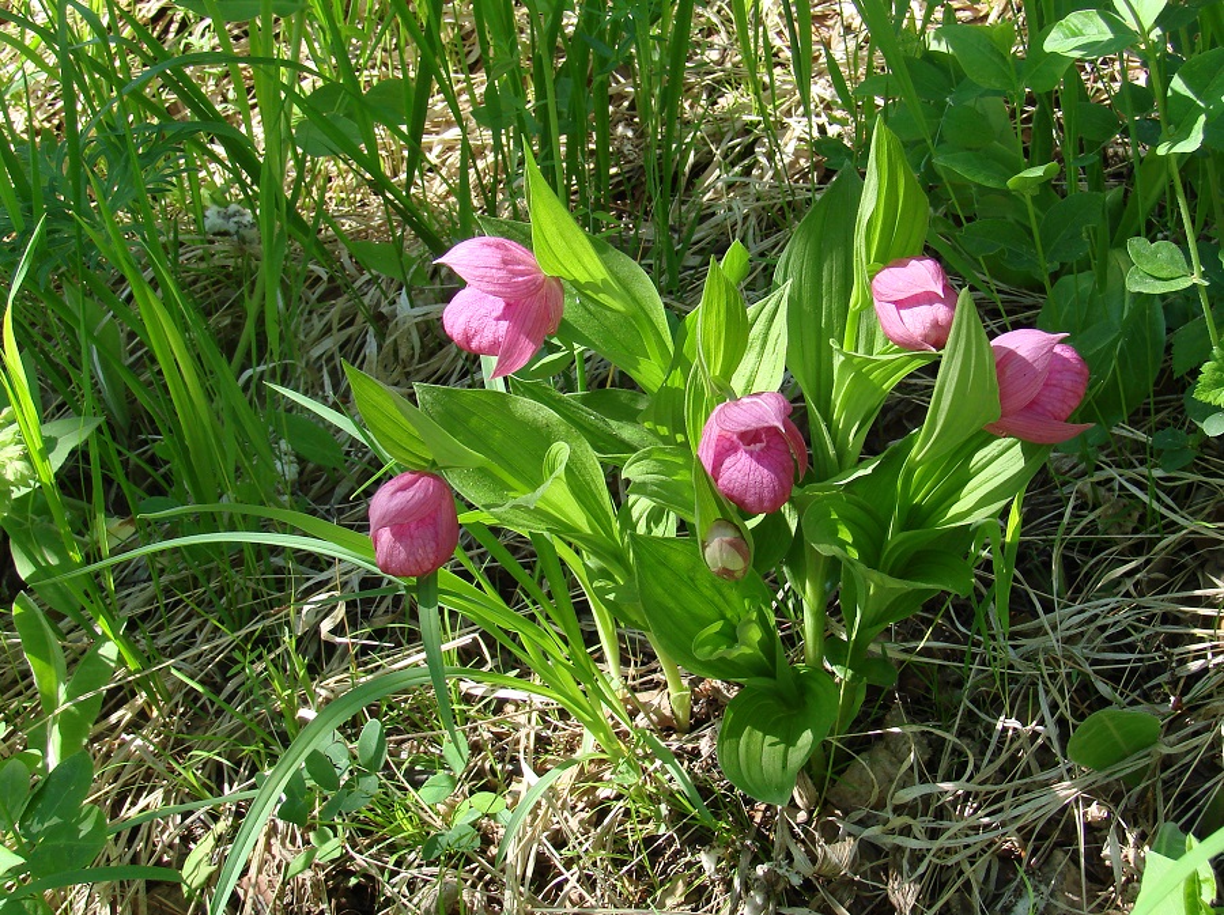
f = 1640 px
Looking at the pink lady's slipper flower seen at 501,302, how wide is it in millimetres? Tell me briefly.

The pink lady's slipper flower seen at 501,302: about 61 millimeters.

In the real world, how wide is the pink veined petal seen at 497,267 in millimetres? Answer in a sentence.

That'd be about 29 millimeters.

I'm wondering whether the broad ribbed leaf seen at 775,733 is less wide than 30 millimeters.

no

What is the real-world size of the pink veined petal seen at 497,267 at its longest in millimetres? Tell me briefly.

close to 49 millimeters

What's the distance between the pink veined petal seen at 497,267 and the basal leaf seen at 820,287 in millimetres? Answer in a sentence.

It's about 176 millimeters.

